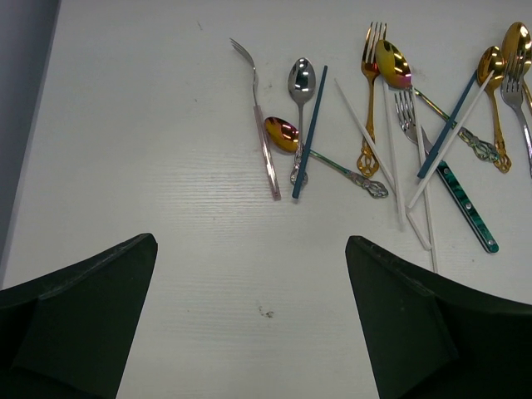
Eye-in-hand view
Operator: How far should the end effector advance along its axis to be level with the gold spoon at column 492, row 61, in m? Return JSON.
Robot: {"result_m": 0.312}
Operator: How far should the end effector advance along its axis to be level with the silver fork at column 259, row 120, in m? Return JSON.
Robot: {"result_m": 0.243}
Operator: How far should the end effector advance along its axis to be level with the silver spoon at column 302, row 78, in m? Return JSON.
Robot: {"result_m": 0.284}
